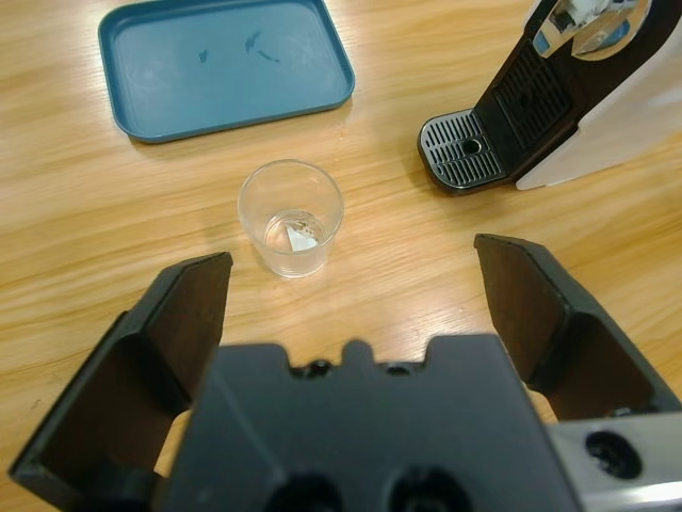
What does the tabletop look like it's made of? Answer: Light-coloured wood
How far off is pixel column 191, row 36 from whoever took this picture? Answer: roughly 332 mm
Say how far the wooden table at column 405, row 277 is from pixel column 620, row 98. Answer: roughly 202 mm
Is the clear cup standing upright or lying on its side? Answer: Standing upright
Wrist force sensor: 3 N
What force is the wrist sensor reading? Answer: The wrist force sensor reads 3 N.
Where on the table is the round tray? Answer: The tray is rectangular, not round; it's at the top left.
